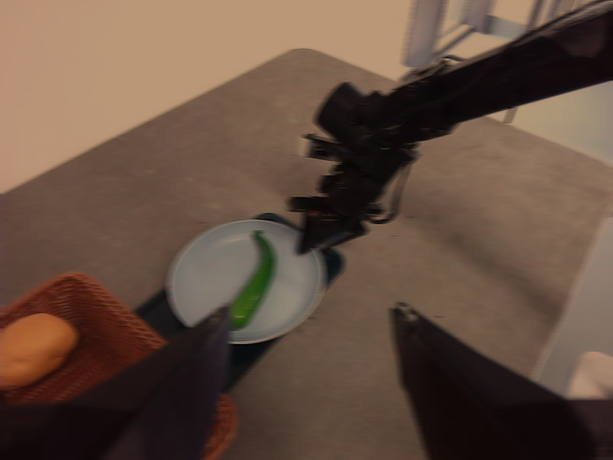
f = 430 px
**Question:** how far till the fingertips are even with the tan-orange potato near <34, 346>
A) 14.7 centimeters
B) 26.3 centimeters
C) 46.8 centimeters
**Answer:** B

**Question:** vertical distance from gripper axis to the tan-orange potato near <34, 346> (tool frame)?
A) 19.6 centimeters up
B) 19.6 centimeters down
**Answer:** B

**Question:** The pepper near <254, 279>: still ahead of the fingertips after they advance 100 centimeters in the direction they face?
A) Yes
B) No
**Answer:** B

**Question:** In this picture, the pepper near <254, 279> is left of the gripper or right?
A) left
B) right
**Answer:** A

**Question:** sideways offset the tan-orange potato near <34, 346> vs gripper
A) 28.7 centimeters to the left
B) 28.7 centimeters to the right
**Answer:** A

